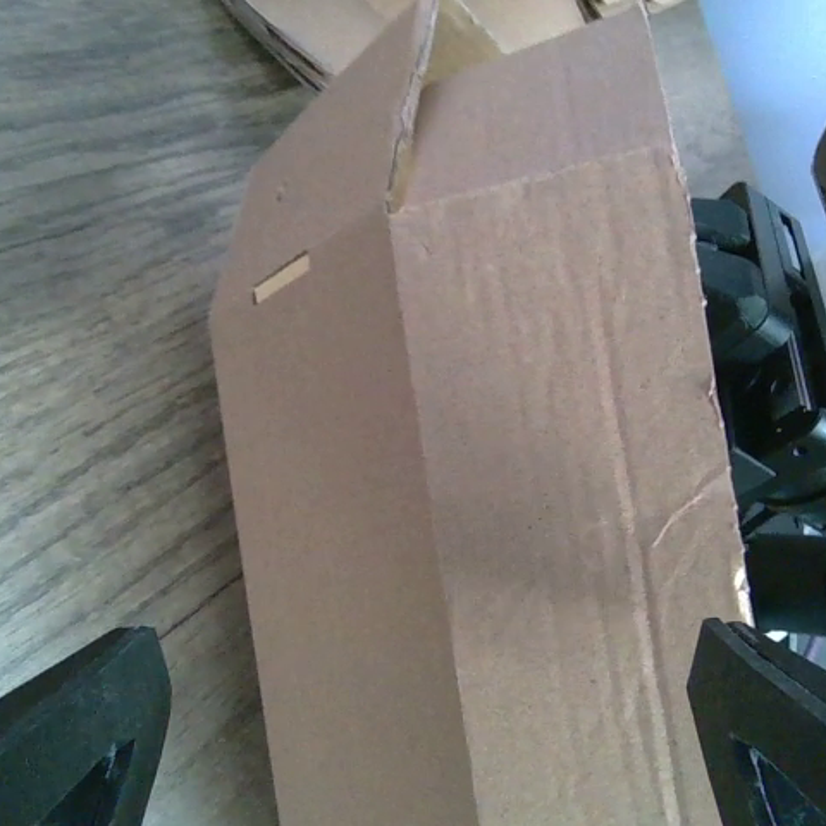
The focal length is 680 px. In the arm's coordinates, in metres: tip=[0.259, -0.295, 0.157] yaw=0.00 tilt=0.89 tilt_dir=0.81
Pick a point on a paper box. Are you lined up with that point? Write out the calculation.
Paper box: pixel (484, 508)
Going straight down, the gripper lands at: (120, 593)
Offset right in the picture ≈ 0.023 m
Offset up in the picture ≈ 0.022 m
Picture right, in the arm's axes = (cos(yaw), sin(yaw)) = (cos(0.00), sin(0.00)) = (1.000, 0.000)
Picture up, in the arm's axes = (-sin(yaw), cos(yaw)) = (0.000, 1.000)
Move = offset right · picture right + offset up · picture up = 0.023 · (1.000, 0.000) + 0.022 · (0.000, 1.000) = (0.023, 0.022) m
New position = tip + move = (0.259, -0.295) + (0.023, 0.022) = (0.282, -0.273) m
Distance to move = √(0.023² + 0.022²) = 0.032 m
Lined up (within 0.02 m)? 0.032 ≥ 0.02, so no
